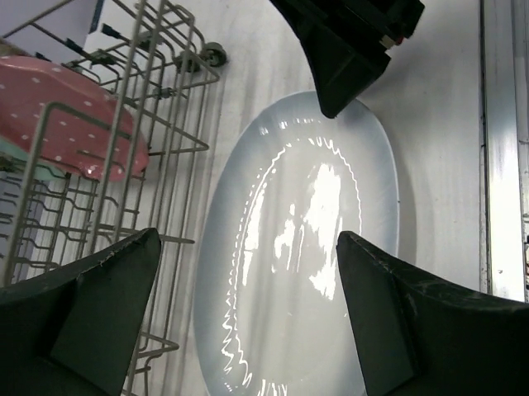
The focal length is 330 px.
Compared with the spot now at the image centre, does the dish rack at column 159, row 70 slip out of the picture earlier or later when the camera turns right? earlier
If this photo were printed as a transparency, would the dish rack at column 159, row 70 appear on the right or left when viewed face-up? left
